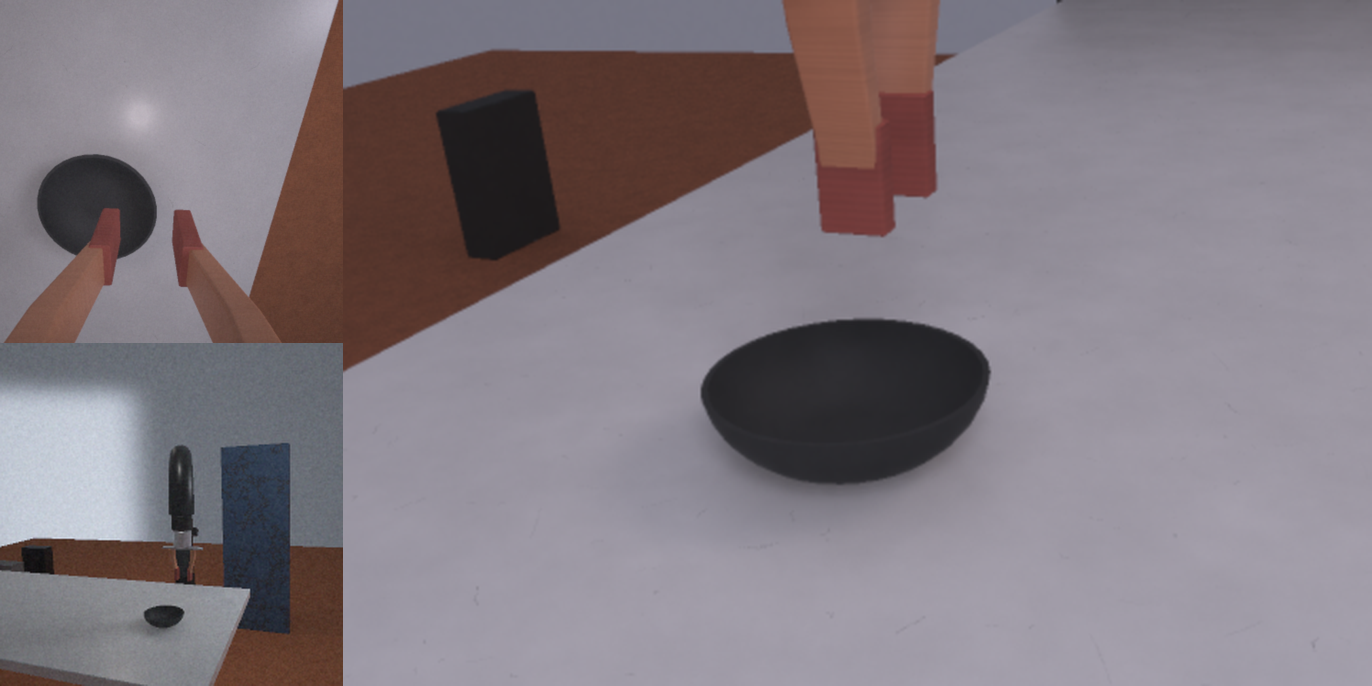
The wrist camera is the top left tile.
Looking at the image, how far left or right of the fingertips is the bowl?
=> Left: 7.1cm.
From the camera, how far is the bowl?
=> About 27.6cm.
